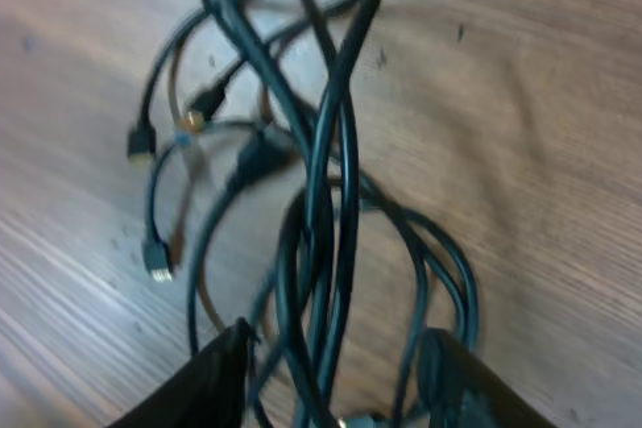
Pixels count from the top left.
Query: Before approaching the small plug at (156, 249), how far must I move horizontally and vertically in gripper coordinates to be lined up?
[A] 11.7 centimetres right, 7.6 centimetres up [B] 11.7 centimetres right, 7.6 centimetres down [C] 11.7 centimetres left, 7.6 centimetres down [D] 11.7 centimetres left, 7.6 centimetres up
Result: C
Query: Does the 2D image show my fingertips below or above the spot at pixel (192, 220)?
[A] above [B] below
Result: B
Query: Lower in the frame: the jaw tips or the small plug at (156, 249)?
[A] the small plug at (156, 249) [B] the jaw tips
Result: B
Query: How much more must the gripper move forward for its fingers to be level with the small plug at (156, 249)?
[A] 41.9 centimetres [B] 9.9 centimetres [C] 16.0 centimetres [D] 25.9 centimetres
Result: C
